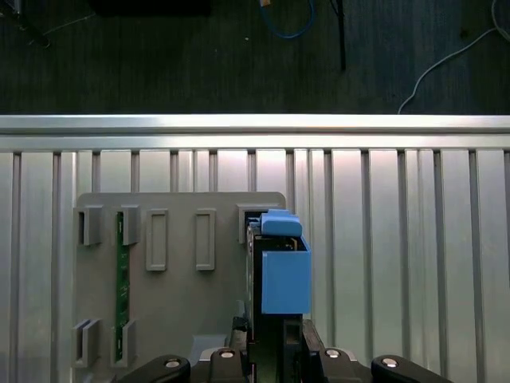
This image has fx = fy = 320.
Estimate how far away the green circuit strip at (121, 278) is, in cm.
29.4
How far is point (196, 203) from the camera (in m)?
0.311
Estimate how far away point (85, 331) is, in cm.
28.2
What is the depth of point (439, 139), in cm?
33.5
